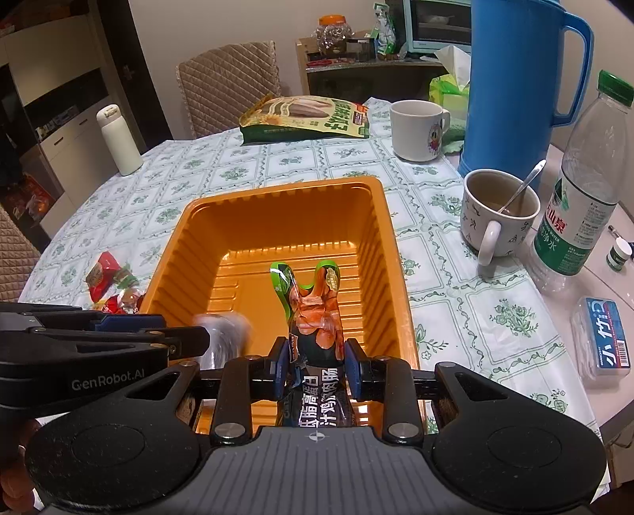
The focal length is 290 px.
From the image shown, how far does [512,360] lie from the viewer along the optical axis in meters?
0.201

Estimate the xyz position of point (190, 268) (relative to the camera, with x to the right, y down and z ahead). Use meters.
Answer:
(-0.126, -0.006, 0.279)

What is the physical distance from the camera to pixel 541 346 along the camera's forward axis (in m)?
0.199

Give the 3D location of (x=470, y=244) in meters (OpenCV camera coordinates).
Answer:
(0.164, -0.032, 0.284)

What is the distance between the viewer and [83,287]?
34.7cm

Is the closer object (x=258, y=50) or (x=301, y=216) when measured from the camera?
(x=301, y=216)

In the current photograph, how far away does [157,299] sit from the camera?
0.228m

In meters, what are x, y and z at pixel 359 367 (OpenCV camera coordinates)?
(0.015, 0.033, 0.101)

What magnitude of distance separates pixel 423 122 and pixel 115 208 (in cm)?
58.0

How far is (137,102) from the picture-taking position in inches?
91.65

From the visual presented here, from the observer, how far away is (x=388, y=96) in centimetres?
125.0

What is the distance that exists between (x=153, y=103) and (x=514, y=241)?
334.0 centimetres

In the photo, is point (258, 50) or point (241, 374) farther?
point (258, 50)

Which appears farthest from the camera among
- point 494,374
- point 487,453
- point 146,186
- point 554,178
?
point 146,186

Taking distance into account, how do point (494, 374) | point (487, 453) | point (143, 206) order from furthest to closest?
point (143, 206), point (494, 374), point (487, 453)

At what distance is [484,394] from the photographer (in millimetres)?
70

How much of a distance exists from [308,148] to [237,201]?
0.816ft

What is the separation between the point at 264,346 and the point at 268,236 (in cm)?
12.7

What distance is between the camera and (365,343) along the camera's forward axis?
237mm

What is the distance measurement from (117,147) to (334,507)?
30.48 inches

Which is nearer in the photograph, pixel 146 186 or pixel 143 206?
pixel 143 206

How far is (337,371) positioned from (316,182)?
0.220m

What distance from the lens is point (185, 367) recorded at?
0.275ft
